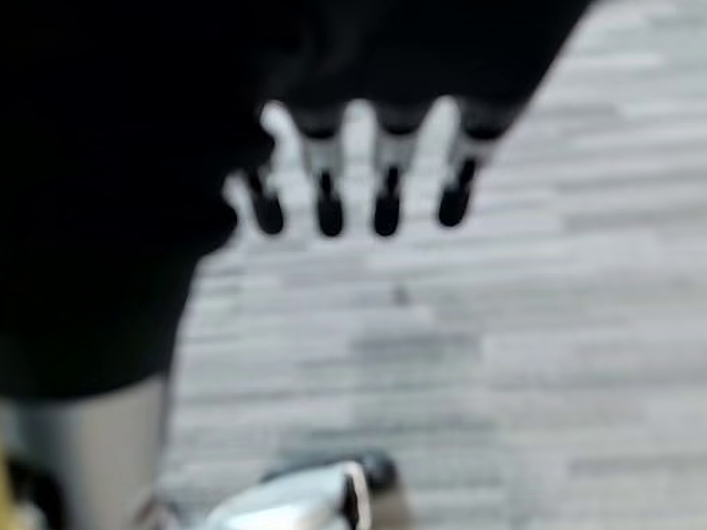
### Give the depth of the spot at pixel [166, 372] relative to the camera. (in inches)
5.4

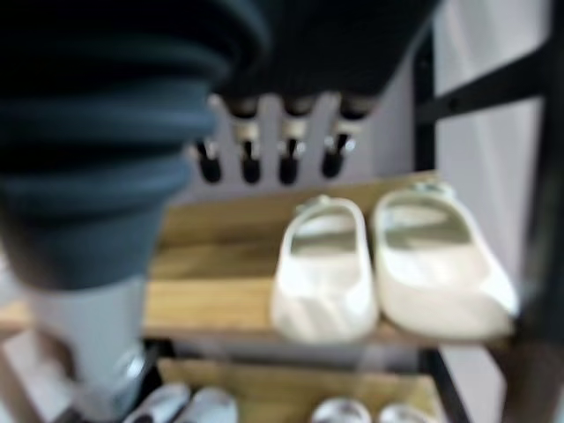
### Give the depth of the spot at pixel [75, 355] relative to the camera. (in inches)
2.9

